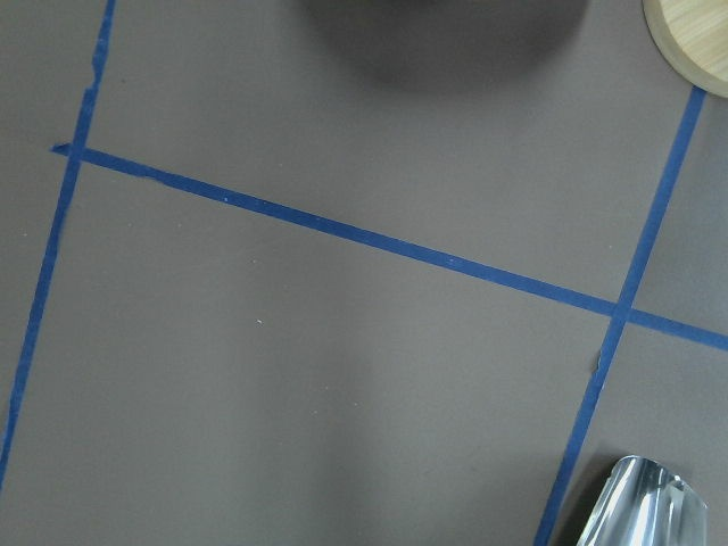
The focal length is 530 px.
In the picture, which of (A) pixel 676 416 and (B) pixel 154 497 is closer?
(A) pixel 676 416

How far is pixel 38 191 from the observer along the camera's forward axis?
0.379 m

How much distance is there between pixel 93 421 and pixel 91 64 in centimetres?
25.8

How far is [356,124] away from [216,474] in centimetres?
27.3

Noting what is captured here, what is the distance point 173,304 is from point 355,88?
0.200 meters

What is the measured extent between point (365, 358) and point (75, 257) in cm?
22.3

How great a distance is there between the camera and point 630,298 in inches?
14.26

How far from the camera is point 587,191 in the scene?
35.7cm

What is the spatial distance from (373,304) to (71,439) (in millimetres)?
249

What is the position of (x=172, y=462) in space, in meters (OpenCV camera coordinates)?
(-0.143, 0.142, 0.390)

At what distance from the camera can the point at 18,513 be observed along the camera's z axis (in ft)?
1.312

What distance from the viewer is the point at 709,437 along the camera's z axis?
367 mm

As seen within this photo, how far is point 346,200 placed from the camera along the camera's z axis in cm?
36.7

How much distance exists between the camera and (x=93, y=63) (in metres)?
0.369

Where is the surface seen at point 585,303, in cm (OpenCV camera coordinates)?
(15.2, 2.2, 36.4)

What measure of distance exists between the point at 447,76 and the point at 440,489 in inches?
11.45

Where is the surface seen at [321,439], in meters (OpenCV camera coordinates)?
(-0.032, 0.122, 0.382)

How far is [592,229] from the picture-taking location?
35.9cm

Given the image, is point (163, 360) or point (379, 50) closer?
point (379, 50)

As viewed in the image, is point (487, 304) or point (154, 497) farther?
point (154, 497)

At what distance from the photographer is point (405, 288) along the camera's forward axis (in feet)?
1.214
